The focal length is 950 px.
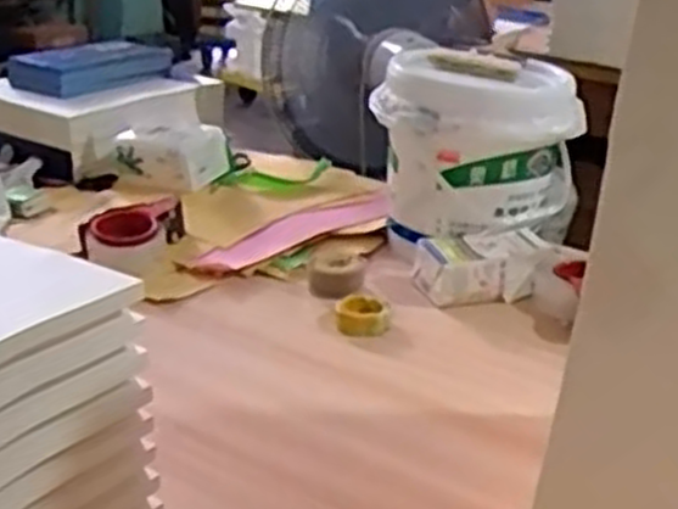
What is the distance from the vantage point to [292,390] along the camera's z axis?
96.3 cm

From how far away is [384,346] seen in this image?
1059 mm

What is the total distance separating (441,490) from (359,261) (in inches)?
17.34

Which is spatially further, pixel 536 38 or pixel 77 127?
pixel 536 38

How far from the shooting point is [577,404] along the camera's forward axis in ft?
2.32

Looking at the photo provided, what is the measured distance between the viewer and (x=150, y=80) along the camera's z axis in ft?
5.36

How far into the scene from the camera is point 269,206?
1.34m

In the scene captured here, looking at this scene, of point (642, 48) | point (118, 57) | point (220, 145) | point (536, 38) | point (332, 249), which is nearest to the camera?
point (642, 48)

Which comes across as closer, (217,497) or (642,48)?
(642,48)

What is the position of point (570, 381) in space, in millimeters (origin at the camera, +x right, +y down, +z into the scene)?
(173, 95, 702)

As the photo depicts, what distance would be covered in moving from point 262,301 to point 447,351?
0.781ft

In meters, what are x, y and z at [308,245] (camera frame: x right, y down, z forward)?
(-0.040, -0.011, 1.251)

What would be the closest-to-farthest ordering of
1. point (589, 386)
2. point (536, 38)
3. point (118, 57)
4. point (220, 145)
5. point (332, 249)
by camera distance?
point (589, 386), point (332, 249), point (220, 145), point (118, 57), point (536, 38)

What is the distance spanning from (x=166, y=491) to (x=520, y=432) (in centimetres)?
34.5

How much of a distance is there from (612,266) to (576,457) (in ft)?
0.54

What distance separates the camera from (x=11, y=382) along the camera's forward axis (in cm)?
59.1

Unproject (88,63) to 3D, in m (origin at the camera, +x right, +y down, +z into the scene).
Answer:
(-0.406, -0.307, 1.574)

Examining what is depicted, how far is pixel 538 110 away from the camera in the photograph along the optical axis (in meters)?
1.19

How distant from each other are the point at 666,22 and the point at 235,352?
58.8 cm

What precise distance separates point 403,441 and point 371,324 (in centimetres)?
20.7

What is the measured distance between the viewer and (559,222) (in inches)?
48.84

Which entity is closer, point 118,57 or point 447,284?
point 447,284

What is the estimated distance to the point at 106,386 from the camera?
26.01 inches
